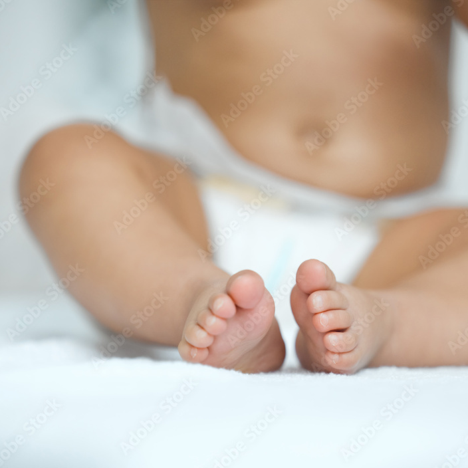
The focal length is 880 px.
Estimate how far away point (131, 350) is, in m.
0.497
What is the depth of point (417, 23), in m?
0.607
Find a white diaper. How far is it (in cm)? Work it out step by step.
Position in the image: (266, 207)
Endpoints: (143, 124), (359, 268)
Size in pixels = sqrt((359 - 143)**2 + (268 - 124)**2) = 260 px
True size ~ 17.0 cm
Depth = focal length * true size / size in pixels = 880 * 17.0 / 260 = 57.5 cm
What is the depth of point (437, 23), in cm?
61.9
